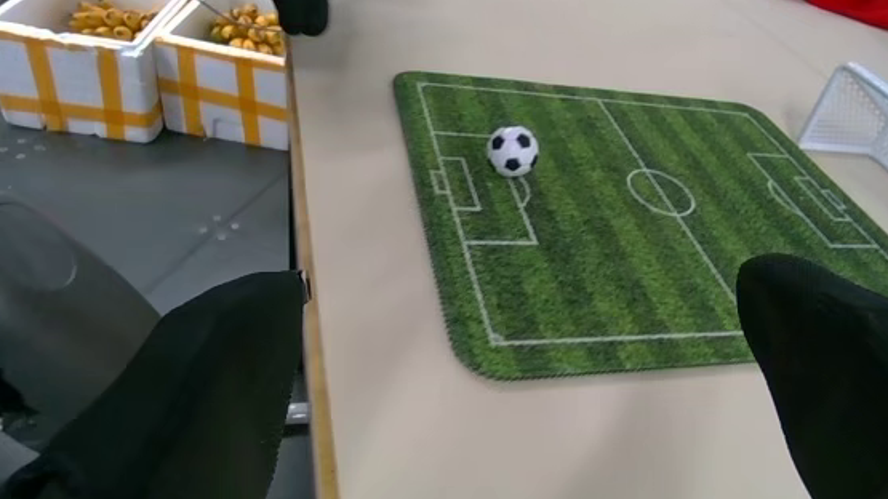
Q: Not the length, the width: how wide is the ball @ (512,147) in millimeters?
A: 22 mm
